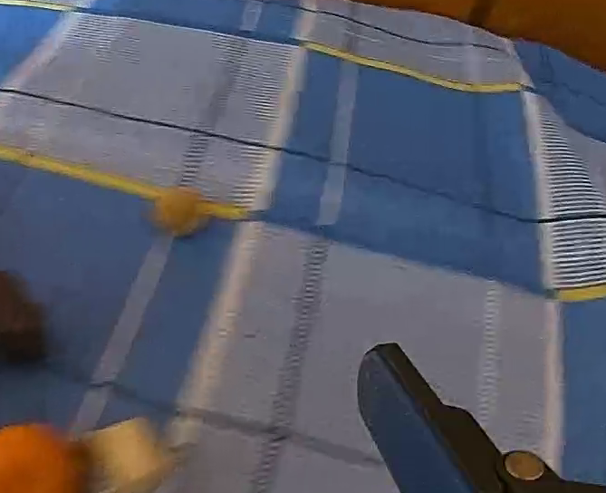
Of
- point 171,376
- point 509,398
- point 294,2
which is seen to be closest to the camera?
point 171,376

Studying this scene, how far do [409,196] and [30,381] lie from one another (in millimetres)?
219

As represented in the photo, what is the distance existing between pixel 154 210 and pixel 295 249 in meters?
0.076

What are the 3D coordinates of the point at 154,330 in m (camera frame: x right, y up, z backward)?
(-0.066, -0.038, -0.243)

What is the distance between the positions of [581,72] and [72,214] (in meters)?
0.417

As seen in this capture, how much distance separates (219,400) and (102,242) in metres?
0.100

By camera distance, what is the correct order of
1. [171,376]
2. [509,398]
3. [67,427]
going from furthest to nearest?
[509,398] > [171,376] > [67,427]

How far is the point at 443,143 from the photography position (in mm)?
341

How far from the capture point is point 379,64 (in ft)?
1.244

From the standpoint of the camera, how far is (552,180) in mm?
328

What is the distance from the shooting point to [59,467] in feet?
0.558

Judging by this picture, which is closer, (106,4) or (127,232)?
(127,232)

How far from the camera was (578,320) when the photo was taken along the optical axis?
279mm

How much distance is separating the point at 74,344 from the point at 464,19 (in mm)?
402

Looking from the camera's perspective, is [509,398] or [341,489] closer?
[341,489]

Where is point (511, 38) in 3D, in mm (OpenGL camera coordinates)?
(194, 174, -448)

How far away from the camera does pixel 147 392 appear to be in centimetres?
22.5

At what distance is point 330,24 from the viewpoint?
39.7 cm

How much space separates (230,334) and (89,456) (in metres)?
0.088

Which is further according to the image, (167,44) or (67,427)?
(167,44)

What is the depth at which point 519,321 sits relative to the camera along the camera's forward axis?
278 millimetres

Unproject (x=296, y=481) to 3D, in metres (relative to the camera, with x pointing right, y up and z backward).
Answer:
(0.002, -0.095, -0.214)

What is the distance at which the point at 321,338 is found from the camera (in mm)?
255
